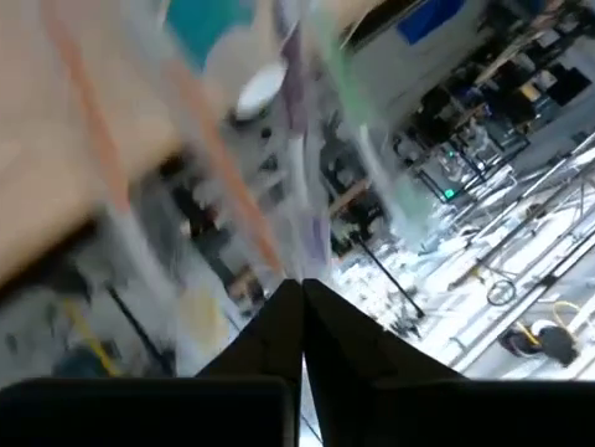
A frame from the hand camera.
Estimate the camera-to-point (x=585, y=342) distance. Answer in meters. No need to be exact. 3.4
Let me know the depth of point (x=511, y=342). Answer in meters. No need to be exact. 3.7
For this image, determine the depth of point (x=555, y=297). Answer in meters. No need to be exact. 3.9
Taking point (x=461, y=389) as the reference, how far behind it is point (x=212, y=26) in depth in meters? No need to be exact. 0.1
